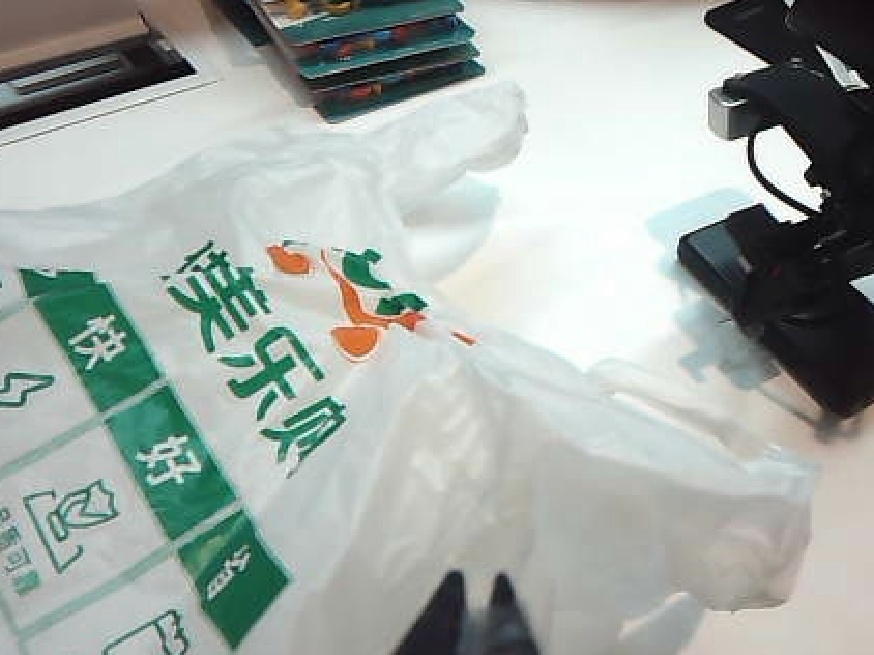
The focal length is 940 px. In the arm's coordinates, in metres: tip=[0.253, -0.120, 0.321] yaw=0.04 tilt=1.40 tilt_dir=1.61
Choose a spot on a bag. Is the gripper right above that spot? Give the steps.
Bag: at (301, 500)
Where the gripper would land: below the image
Error right in the image ≈ -0.060 m
Error up in the image ≈ 0.105 m
Image right, in the arm's axes = (cos(yaw), sin(yaw)) = (cos(0.04), sin(0.04)) = (0.999, 0.040)
Image up, in the arm's axes = (-sin(yaw), cos(yaw)) = (-0.040, 0.999)
Move = error right · image right + error up · image up = -0.060 · (0.999, 0.040) + 0.105 · (-0.040, 0.999) = (-0.064, 0.102) m
Target = tip + move = (0.253, -0.120) + (-0.064, 0.102) = (0.189, -0.018) m
Length of the move = √((-0.064)² + 0.102²) = 0.120 m
Lined up (within 0.02 m)? 0.120 ≥ 0.02, so no
